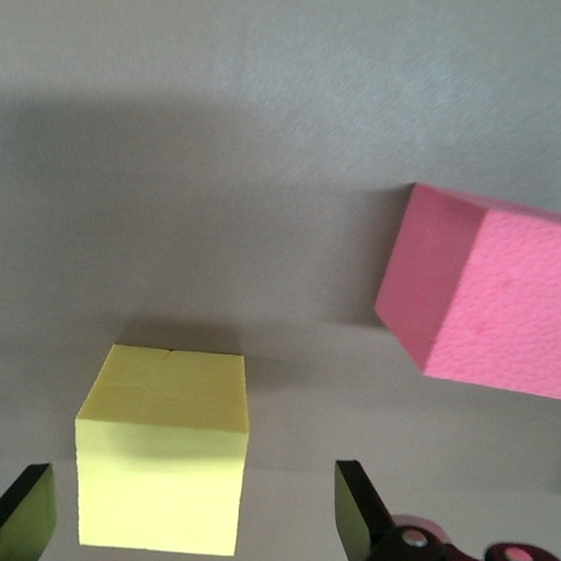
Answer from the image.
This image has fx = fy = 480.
Input: Always grabbing the rightmost remaining item in view, which of the yellow block at (163, 449) or the pink block at (500, 293) gets picked second?
Output: the yellow block
Input: When the pink block at (500, 293) is pulled away from the yellow block at (163, 449), which side of the pink block at (500, 293) goes first, left or right?
Output: right
